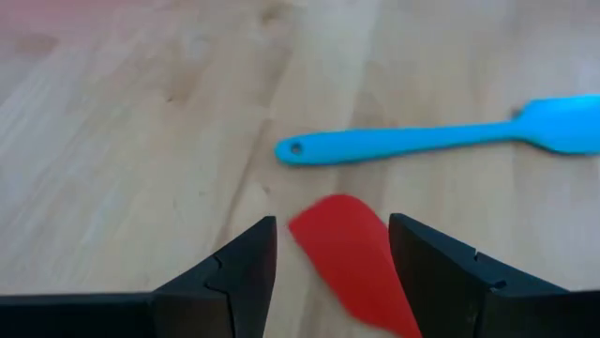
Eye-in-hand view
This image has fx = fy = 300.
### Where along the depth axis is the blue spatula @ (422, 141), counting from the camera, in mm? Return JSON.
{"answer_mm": 163}

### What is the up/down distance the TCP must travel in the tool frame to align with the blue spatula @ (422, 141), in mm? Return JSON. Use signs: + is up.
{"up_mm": 15}

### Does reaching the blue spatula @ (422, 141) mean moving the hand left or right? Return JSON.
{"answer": "right"}

